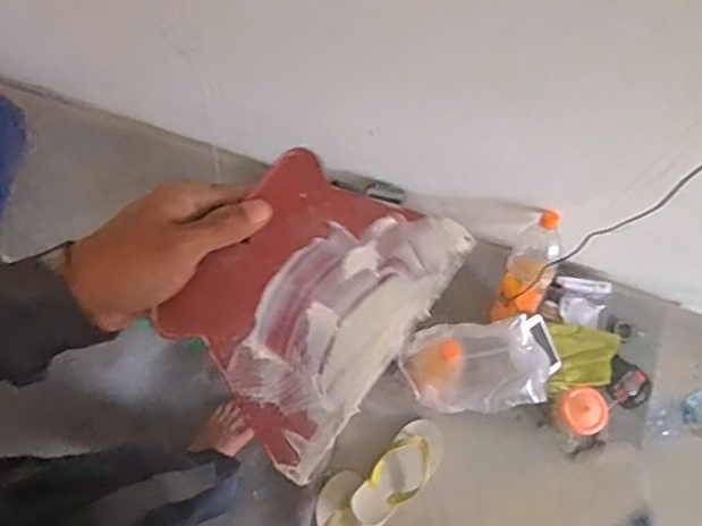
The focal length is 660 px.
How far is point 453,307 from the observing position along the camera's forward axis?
1.32 m

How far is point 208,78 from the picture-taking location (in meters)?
1.09

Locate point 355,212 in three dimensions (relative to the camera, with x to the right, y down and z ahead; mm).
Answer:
(3, -30, 391)

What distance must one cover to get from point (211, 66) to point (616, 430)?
0.99m

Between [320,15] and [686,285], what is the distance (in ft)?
2.79

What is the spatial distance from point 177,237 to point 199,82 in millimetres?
846

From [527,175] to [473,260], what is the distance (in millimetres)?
265

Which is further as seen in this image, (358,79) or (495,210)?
(495,210)

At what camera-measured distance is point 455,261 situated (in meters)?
0.39

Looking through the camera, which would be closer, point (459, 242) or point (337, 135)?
point (459, 242)

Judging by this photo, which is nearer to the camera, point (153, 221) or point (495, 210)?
point (153, 221)

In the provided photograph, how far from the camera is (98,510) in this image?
444 mm

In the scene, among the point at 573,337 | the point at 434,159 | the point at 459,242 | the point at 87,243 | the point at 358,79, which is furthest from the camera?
the point at 573,337

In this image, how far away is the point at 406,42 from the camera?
0.91 metres

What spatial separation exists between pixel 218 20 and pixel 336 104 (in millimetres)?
218

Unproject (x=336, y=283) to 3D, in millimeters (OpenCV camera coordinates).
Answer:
(-8, 12, 375)

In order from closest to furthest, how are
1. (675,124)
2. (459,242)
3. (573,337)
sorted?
(459,242)
(675,124)
(573,337)

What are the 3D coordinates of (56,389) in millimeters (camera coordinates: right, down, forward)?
(-566, 243, 1269)

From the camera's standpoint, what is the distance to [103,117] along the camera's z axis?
1302 mm

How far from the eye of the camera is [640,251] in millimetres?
1177

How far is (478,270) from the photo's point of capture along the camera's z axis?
1281mm

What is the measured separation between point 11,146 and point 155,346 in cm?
48.6

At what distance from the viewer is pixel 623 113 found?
878 mm
